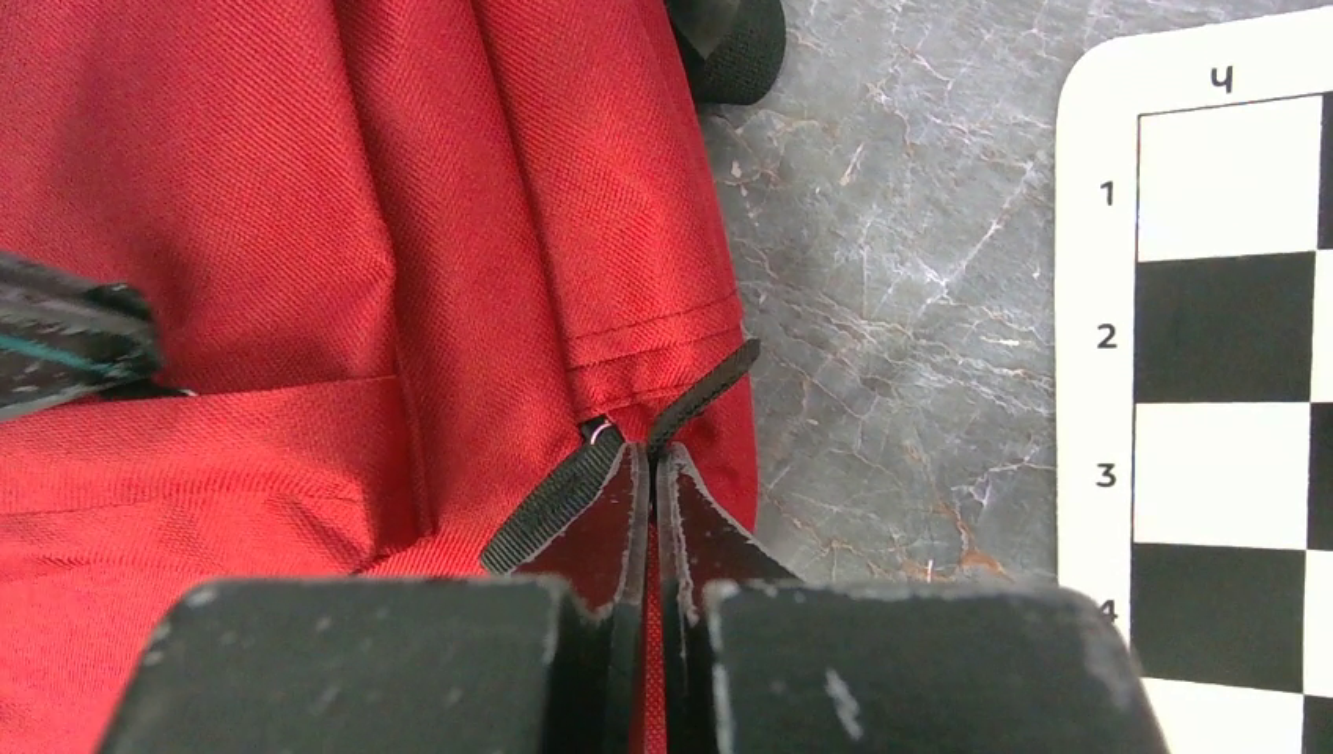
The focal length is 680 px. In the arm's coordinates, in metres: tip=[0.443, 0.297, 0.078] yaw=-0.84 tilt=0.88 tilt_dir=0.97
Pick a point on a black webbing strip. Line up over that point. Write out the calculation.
Black webbing strip: at (708, 387)
Spot straight below the gripper: (715, 424)
Error right in the picture ≈ 0.013 m
Error up in the picture ≈ 0.015 m
Picture right, in the arm's axes = (cos(yaw), sin(yaw)) = (cos(-0.84), sin(-0.84)) = (0.667, -0.745)
Picture up, in the arm's axes = (-sin(yaw), cos(yaw)) = (0.745, 0.667)
Move = error right × picture right + error up × picture up = 0.013 × (0.667, -0.745) + 0.015 × (0.745, 0.667) = (0.020, 0.000) m
New position = tip + move = (0.443, 0.297) + (0.020, 0.000) = (0.463, 0.297) m
Distance to move = √(0.020² + 0.000²) = 0.02000 m
Already lined up (within 0.02 m)? 0.02000 ≥ 0.02, so no
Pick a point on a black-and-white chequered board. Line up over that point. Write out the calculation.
Black-and-white chequered board: at (1203, 332)
Spot straight below the gripper: (715, 424)
Error right in the picture ≈ 0.128 m
Error up in the picture ≈ 0.028 m
Picture right, in the arm's axes = (cos(yaw), sin(yaw)) = (cos(-0.84), sin(-0.84)) = (0.667, -0.745)
Picture up, in the arm's axes = (-sin(yaw), cos(yaw)) = (0.745, 0.667)
Move = error right × picture right + error up × picture up = 0.128 × (0.667, -0.745) + 0.028 × (0.745, 0.667) = (0.106, -0.077) m
New position = tip + move = (0.443, 0.297) + (0.106, -0.077) = (0.549, 0.220) m
Distance to move = √(0.106² + (-0.077)²) = 0.131 m
Already lined up (within 0.02 m)? 0.131 ≥ 0.02, so no
